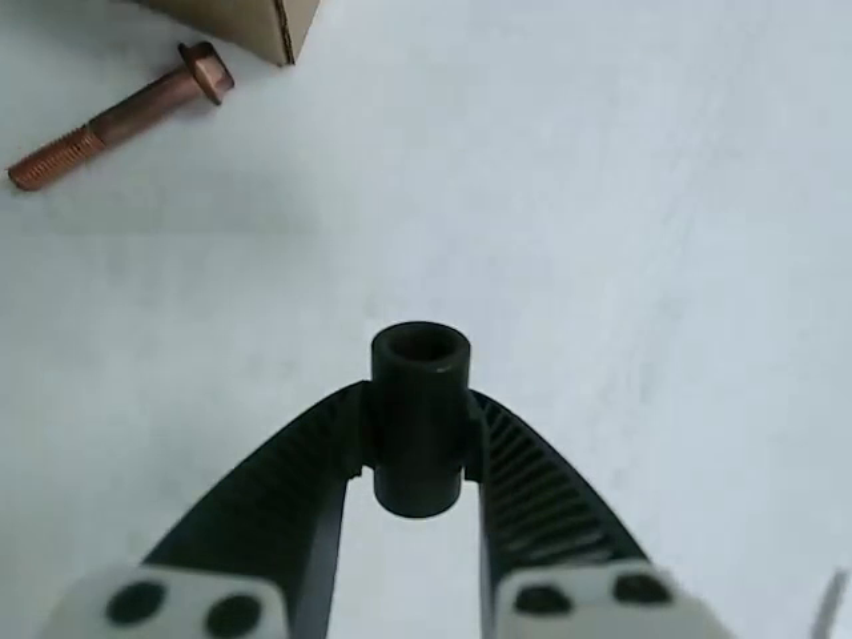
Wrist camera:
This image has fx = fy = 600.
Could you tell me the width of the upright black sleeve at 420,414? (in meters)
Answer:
Around 0.022 m
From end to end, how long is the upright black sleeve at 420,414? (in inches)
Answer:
Around 1.7 in
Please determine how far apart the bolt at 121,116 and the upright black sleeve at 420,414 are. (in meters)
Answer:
Around 0.148 m
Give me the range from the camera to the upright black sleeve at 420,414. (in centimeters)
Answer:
Around 11.8 cm
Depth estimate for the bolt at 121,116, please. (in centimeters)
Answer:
Around 19.2 cm
